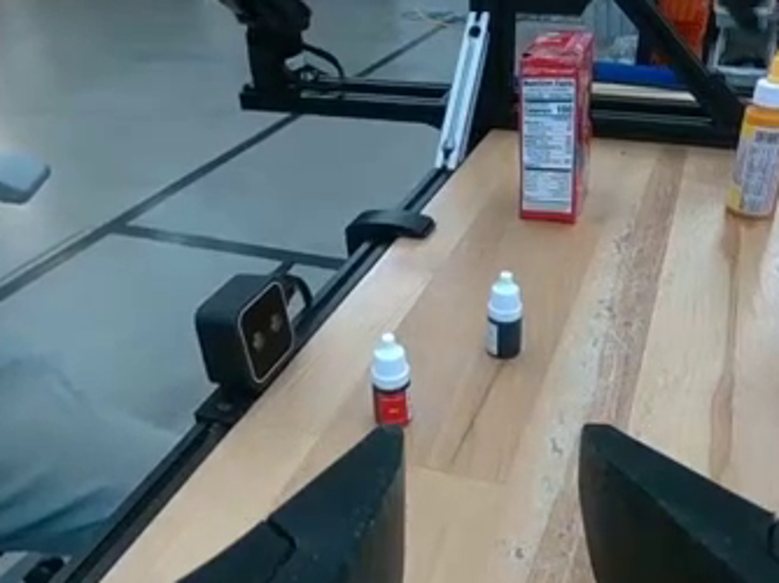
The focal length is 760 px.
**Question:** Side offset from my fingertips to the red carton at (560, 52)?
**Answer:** right 3.4 inches

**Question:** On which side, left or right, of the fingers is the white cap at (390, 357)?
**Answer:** left

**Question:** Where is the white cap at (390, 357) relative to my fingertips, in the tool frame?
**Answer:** left 0.9 inches, then down 3.3 inches, then forward 9.1 inches

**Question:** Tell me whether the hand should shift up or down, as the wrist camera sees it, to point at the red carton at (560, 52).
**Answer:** up

